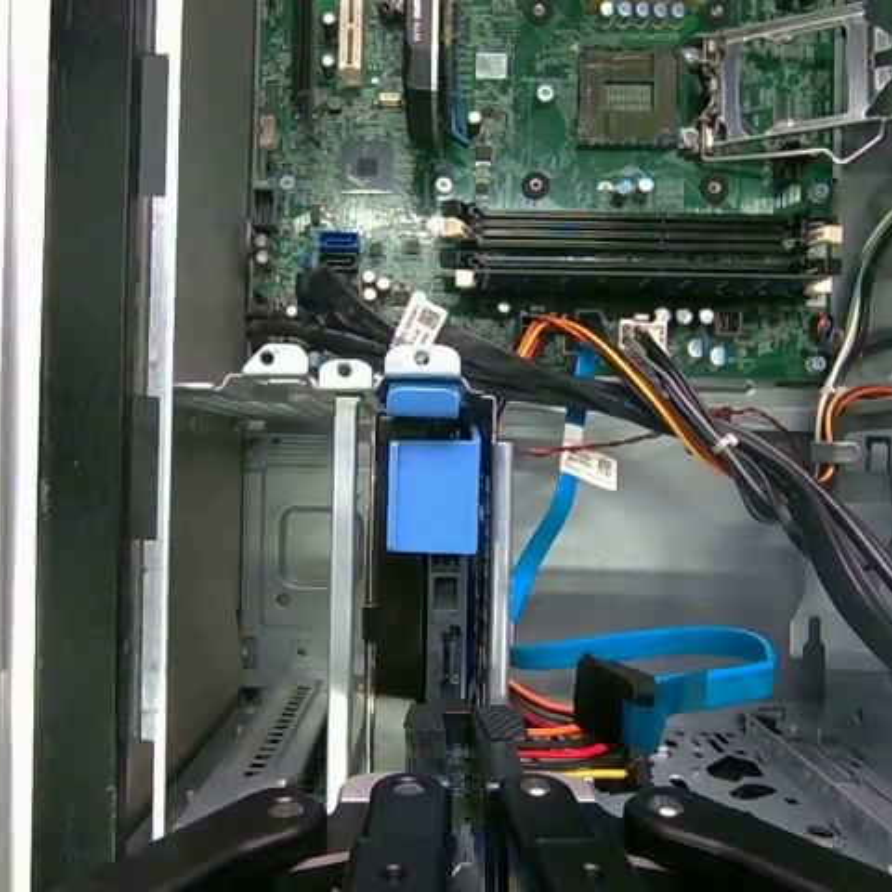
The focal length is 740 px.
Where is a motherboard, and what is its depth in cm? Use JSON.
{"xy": [497, 158], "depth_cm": 31.3}
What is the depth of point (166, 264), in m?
0.165
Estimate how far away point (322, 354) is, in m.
0.278
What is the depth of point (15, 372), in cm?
33.8
